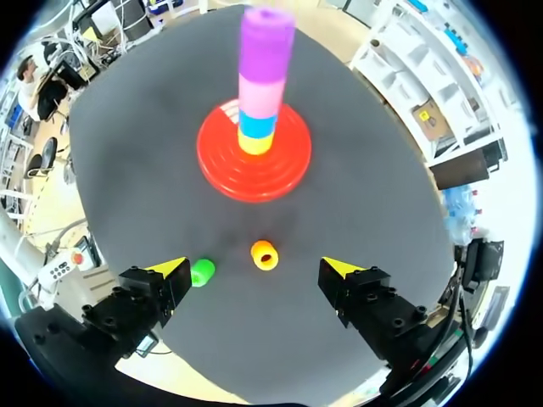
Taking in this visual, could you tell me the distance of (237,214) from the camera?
25.0 cm

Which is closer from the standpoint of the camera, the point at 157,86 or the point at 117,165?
the point at 117,165

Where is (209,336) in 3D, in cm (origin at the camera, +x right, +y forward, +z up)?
(-8.4, 22.0, -22.7)

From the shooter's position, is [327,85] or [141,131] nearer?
[141,131]

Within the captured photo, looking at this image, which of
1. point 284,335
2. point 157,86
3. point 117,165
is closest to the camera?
point 284,335

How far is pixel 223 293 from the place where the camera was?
9.16 inches

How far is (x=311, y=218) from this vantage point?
0.255 meters

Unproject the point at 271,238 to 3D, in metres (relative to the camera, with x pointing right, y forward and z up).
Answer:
(0.014, 0.248, -0.057)

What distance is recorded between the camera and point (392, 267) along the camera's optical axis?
0.252m

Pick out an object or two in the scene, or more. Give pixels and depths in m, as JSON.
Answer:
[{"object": "green cylinder", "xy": [203, 272], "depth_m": 0.196}, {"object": "orange cylinder", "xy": [264, 254], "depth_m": 0.207}]

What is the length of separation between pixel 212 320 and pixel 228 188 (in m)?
0.207

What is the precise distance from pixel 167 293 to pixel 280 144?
8.84 inches

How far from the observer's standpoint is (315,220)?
0.255m

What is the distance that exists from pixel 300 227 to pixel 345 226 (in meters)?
0.075

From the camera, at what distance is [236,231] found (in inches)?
9.70

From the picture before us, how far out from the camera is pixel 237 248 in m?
0.243

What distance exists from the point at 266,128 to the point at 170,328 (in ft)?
1.113

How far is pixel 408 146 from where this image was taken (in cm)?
29.0
